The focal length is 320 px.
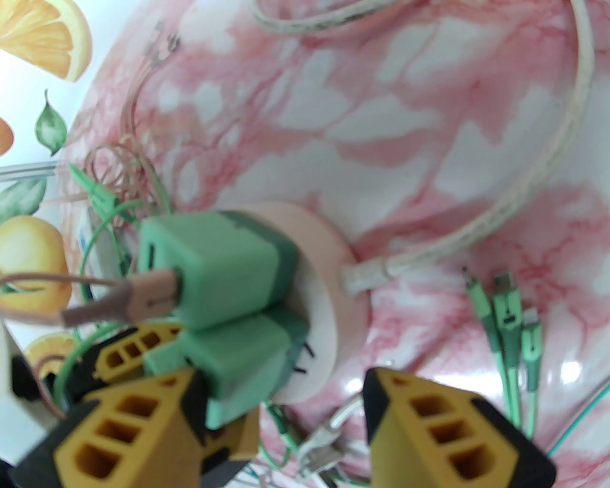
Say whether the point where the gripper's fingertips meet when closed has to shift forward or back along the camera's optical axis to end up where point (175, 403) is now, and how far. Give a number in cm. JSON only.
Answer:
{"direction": "back", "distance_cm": 2.5}

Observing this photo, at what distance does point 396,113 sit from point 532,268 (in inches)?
3.15

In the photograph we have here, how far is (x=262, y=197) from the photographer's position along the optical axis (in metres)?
0.17

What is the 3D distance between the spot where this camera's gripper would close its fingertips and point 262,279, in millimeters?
39

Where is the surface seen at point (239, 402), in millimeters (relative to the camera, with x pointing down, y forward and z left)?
(62, 103, 17)

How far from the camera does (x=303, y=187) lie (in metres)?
0.15

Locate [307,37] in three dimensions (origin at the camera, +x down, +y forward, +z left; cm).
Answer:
(-9.4, 13.3, -1.0)

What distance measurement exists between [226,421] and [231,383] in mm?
24

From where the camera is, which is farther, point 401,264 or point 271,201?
point 271,201

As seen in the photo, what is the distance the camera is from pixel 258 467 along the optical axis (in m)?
0.22

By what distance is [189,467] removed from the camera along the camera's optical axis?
6.5 centimetres

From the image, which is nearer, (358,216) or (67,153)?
(358,216)

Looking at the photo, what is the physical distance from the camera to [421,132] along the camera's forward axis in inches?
4.30

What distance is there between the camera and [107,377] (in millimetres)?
123

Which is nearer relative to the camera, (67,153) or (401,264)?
(401,264)

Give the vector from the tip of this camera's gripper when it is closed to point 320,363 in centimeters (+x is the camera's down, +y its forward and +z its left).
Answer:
(0.6, 3.3, -1.2)

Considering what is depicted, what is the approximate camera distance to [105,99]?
0.32 m

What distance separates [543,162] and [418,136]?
0.05 m

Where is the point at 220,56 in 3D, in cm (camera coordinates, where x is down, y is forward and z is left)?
(-10.8, 17.3, 4.0)

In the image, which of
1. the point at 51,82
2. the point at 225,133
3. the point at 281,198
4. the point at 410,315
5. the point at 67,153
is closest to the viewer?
the point at 410,315

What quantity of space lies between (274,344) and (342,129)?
9.1 centimetres

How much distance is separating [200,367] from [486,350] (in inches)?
4.25

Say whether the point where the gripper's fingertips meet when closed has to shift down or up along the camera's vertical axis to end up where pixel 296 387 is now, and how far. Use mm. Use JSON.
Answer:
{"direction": "down", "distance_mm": 23}

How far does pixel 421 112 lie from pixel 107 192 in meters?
0.20

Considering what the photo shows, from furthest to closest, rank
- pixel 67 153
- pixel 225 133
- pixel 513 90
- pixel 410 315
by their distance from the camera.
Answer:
pixel 67 153 > pixel 225 133 > pixel 410 315 > pixel 513 90

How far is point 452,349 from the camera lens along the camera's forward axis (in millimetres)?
111

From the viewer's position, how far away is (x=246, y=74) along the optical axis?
6.36 inches
